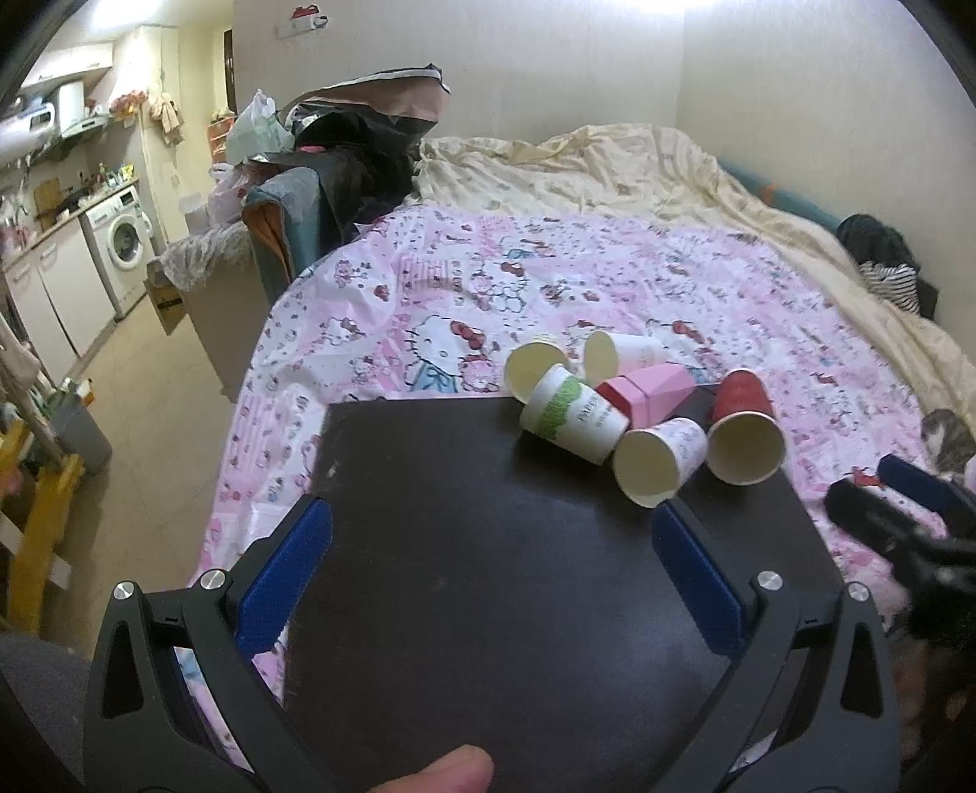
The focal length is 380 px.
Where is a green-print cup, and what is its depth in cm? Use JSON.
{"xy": [564, 411], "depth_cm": 31.6}
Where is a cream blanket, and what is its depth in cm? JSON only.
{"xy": [618, 169], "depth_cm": 120.4}
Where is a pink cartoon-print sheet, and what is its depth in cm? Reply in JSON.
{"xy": [421, 307], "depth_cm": 52.3}
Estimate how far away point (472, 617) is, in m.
0.232
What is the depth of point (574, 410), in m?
0.315
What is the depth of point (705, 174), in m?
1.136
